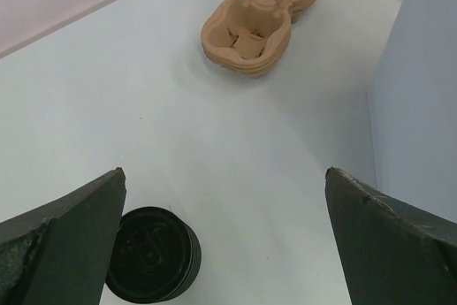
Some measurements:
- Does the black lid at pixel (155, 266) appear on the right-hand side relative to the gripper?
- no
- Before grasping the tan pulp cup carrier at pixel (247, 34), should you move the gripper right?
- yes
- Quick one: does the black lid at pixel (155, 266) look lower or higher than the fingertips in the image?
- lower
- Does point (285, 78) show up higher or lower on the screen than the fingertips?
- higher
